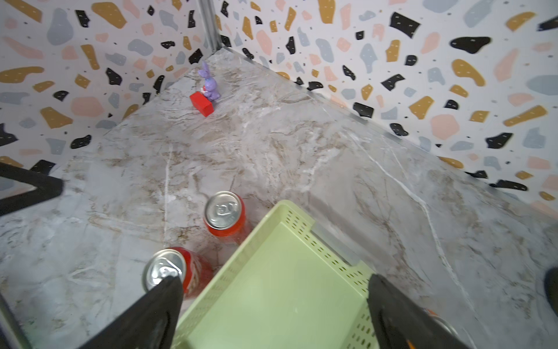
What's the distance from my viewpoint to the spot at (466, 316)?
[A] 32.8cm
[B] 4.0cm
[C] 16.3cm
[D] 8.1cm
[A] 32.8cm
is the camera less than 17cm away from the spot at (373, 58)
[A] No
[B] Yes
[A] No
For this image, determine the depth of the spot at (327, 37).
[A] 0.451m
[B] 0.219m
[A] 0.451m
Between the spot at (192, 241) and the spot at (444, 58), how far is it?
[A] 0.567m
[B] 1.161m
[A] 0.567m
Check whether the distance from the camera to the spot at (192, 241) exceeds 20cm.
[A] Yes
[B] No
[A] Yes
